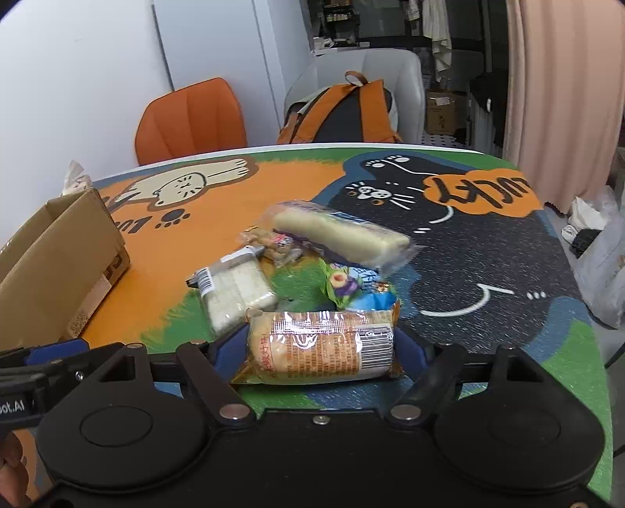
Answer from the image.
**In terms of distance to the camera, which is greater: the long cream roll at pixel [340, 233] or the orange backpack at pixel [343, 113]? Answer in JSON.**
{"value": "orange backpack"}

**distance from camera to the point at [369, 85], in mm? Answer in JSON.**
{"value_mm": 675}

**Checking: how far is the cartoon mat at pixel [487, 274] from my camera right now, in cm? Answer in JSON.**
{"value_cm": 20.5}

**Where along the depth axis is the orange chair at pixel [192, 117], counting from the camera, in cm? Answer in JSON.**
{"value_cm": 100.6}

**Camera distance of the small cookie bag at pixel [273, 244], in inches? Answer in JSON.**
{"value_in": 9.6}

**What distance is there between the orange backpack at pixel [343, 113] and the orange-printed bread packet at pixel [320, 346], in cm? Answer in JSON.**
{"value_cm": 71.0}

